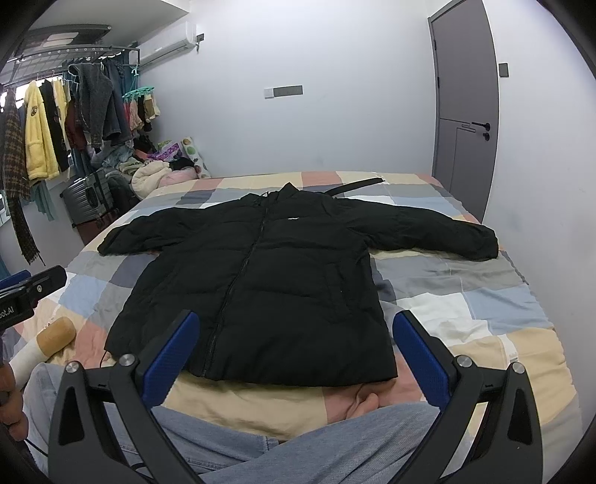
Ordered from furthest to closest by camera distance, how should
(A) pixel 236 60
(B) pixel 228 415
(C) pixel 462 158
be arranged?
(A) pixel 236 60, (C) pixel 462 158, (B) pixel 228 415

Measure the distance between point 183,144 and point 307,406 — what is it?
241.4cm

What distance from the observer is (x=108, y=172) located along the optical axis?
1.59 metres

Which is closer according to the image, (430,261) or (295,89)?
(430,261)

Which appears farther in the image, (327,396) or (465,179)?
(465,179)

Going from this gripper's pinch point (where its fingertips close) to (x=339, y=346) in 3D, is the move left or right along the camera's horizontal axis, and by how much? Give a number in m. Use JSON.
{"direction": "right", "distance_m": 0.060}

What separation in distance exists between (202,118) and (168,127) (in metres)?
0.43

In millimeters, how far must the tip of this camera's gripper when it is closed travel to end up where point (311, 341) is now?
202

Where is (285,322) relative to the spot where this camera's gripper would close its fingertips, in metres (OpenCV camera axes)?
(-0.017, 0.080, 0.206)

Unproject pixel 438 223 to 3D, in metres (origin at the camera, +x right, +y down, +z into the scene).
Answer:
(0.397, -0.063, 0.547)

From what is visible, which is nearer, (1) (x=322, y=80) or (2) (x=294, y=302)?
(2) (x=294, y=302)

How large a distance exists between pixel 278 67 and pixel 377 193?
159.1 cm

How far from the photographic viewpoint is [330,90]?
1.66 m

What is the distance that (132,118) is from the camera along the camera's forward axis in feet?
4.65

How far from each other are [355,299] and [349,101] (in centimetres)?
192.2

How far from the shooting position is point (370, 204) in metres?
0.68

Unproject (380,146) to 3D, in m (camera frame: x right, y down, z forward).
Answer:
(0.785, -0.924, 1.880)

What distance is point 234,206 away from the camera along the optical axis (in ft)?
2.53

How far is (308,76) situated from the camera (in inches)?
63.25

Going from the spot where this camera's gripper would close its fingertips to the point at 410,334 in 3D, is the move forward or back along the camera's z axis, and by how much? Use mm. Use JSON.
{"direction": "back", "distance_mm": 41}

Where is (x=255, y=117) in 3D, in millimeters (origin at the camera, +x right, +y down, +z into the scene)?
(-373, -1184, 1863)

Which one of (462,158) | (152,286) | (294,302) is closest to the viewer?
(294,302)

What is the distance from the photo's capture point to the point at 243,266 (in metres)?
0.50

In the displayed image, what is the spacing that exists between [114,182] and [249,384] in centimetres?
225.8

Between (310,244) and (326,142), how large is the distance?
1.69 m

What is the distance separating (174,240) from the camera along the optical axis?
65.5cm

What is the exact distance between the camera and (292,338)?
1.007 ft
